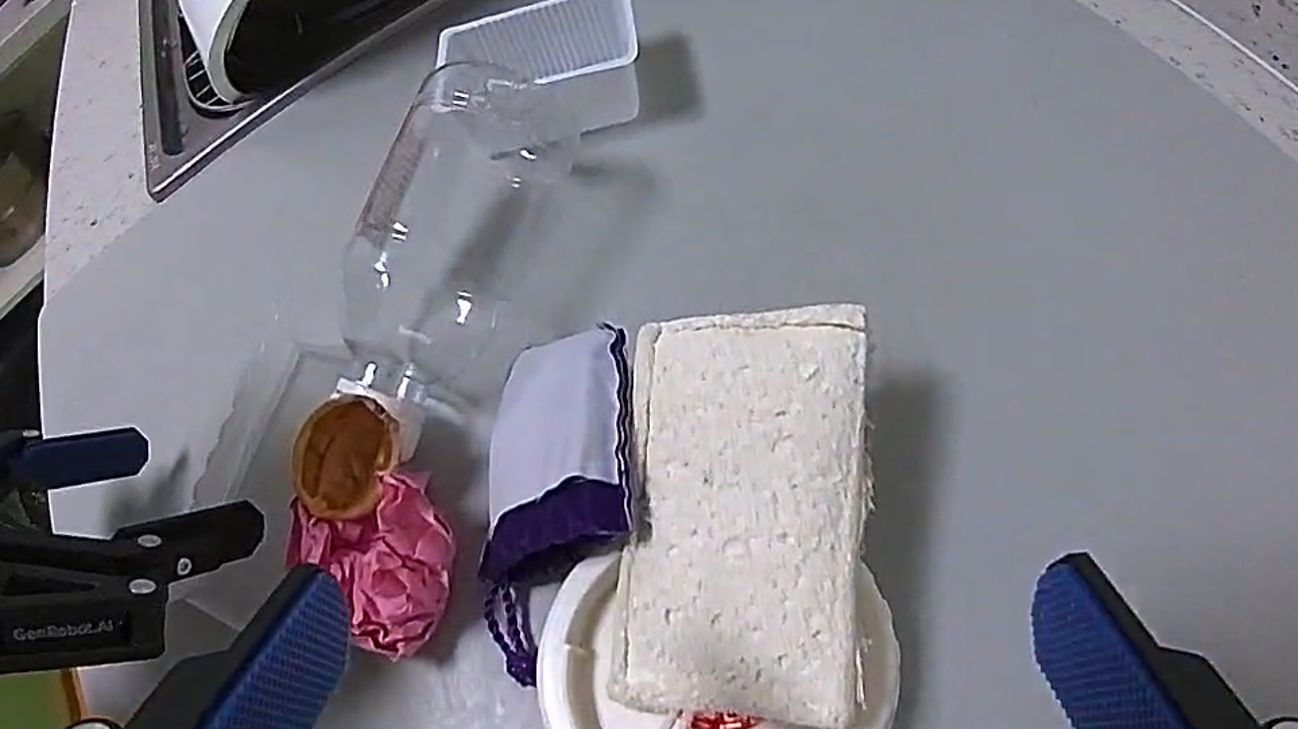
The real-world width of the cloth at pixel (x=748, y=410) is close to 2 inches.
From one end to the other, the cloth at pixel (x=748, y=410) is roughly 4 inches.
